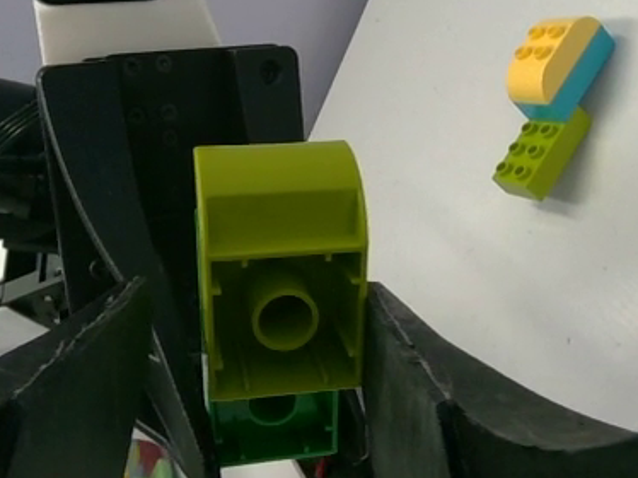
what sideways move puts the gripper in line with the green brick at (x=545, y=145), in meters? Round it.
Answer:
0.17 meters to the right
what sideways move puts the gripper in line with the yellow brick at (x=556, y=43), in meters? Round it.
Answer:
0.18 meters to the right
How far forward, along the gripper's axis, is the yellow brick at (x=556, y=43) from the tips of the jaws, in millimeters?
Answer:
About 264 millimeters
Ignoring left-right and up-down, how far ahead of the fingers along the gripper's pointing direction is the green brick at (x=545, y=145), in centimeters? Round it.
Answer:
About 22 centimeters
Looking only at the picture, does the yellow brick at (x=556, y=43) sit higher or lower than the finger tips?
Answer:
Higher
